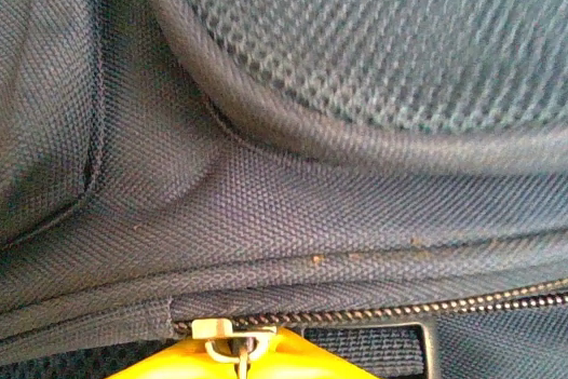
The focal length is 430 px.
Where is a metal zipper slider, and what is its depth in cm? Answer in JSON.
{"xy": [245, 346], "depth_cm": 7.9}
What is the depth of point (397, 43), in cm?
6.6
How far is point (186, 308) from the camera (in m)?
0.08
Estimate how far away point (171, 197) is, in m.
0.08
